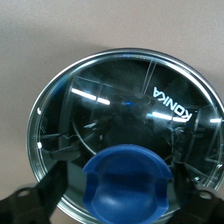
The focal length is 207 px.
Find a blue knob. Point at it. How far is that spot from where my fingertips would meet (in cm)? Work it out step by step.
Where the fingertips would meet: at (121, 176), depth: about 16.4 cm
Blue knob: at (127, 184), depth: about 13.8 cm
Forward = object depth - fingertip depth = 13.8 - 16.4 = -2.6 cm
Right of the fingertips: about 0.6 cm
Down from the fingertips: about -0.5 cm
Total distance = sqrt(forward^2 + right^2 + down^2) = sqrt((-2.6)^2 + 0.6^2 + (-0.5)^2) = 2.7 cm
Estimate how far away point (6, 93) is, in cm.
25.2
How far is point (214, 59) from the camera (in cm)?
23.6
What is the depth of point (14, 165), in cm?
27.8
